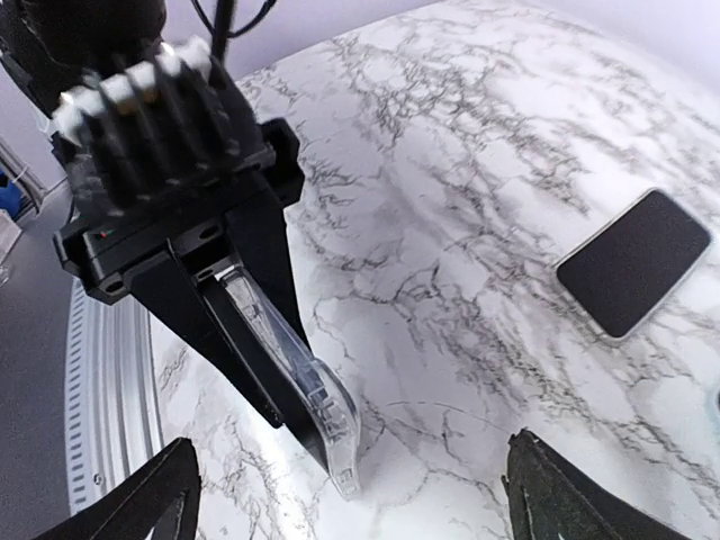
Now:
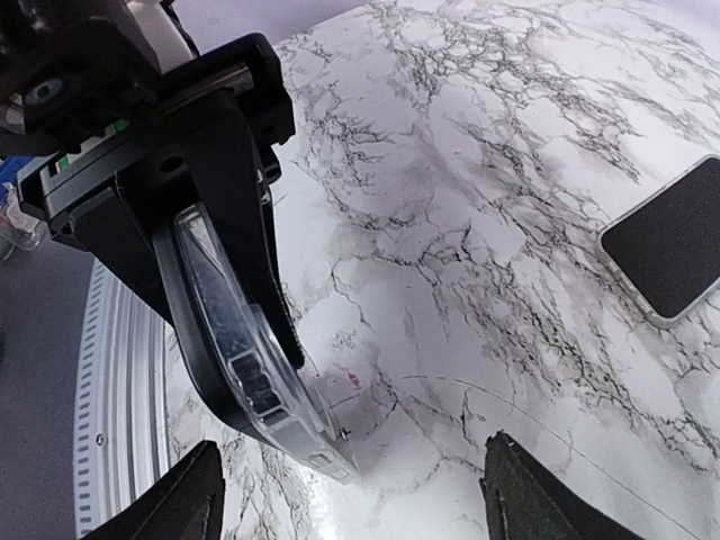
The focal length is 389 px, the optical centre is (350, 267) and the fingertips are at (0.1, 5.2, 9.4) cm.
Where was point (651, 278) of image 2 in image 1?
[602, 303]
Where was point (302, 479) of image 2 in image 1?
[305, 501]
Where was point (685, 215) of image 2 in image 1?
[631, 245]
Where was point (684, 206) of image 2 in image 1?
[630, 237]
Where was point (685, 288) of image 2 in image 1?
[632, 310]
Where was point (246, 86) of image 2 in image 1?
[270, 162]
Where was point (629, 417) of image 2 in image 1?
[588, 424]
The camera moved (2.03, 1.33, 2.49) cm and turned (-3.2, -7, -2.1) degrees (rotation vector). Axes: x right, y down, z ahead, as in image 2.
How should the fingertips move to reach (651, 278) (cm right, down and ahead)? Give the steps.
Match in image 1: (602, 303)
Lens distortion: too large to triangulate
Estimated depth: about 17.7 cm
Right of the camera: about 17.3 cm
Down from the camera: about 0.6 cm
Offset = (right, down, depth) - fingertips = (17.3, 0.6, 17.7) - (0.1, 5.2, 9.4) = (17.2, -4.6, 8.3) cm
Between the fingers? no
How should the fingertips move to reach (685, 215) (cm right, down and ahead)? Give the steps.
Match in image 1: (631, 245)
Lens distortion: too large to triangulate
Estimated depth: about 18.5 cm
Right of the camera: about 21.7 cm
Down from the camera: about -3.4 cm
Offset = (right, down, depth) - fingertips = (21.7, -3.4, 18.5) - (0.1, 5.2, 9.4) = (21.6, -8.6, 9.1) cm
Between the fingers? no
